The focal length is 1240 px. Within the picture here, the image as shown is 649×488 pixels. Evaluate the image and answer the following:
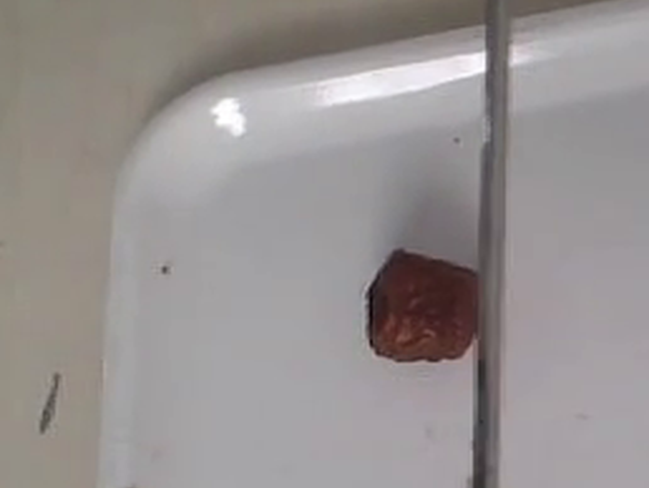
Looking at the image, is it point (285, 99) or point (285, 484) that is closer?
point (285, 484)

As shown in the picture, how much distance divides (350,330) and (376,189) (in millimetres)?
35

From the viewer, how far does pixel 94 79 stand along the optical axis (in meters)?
0.326

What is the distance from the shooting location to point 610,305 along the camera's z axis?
252 mm

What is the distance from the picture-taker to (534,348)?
25.3cm

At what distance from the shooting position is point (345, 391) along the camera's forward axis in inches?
10.33

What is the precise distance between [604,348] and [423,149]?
0.215ft

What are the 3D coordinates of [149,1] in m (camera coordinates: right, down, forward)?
(-0.044, -0.062, 0.332)

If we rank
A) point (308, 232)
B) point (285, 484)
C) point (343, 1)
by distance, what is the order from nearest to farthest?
1. point (285, 484)
2. point (308, 232)
3. point (343, 1)

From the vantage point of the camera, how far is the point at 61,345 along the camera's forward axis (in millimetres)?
292

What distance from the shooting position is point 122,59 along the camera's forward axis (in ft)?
1.071

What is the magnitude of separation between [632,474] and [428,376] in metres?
0.048

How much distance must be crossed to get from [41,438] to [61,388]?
0.47 inches

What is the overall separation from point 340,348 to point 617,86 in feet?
0.280

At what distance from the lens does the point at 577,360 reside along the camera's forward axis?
24.9cm

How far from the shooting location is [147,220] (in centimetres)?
29.5

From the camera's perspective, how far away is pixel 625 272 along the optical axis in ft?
0.835

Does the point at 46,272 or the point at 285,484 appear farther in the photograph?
the point at 46,272

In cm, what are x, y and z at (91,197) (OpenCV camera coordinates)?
(-5.5, -1.1, 30.9)

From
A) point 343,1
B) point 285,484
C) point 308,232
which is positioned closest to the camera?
point 285,484

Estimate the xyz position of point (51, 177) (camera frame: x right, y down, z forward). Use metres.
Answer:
(-0.066, -0.016, 0.316)

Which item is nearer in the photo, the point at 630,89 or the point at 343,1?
the point at 630,89
